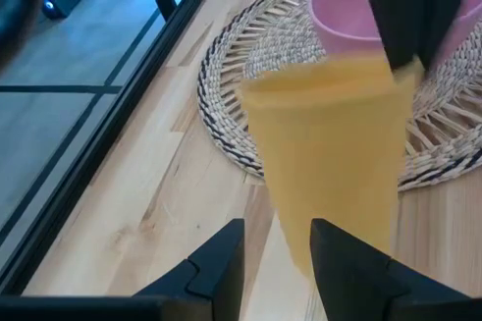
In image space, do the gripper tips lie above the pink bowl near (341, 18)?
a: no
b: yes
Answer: a
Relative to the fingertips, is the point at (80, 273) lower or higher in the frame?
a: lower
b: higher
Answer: a
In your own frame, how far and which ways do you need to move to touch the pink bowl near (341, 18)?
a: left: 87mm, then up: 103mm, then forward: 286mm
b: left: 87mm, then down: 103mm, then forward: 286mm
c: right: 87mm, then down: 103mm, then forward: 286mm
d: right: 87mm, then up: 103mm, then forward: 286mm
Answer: d
